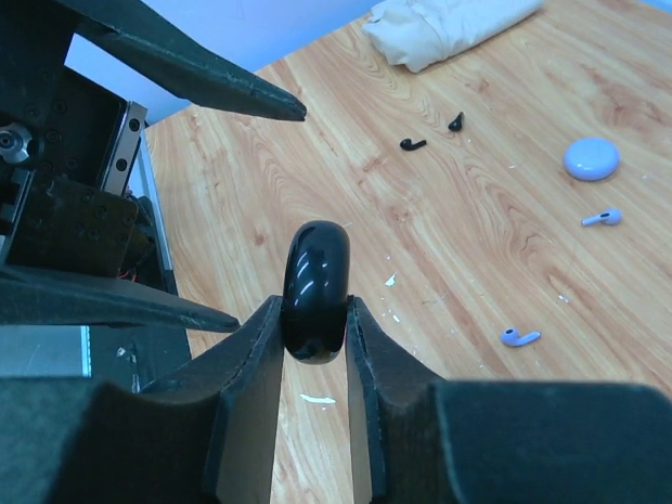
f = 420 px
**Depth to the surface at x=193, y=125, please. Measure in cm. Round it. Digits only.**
68

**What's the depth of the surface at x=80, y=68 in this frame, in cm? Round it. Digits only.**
64

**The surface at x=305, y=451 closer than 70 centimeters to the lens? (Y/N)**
Y.

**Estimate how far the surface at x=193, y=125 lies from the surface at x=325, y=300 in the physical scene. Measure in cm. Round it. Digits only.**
64

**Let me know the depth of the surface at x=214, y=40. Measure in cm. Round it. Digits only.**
68

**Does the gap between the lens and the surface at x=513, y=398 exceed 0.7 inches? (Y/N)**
Y.

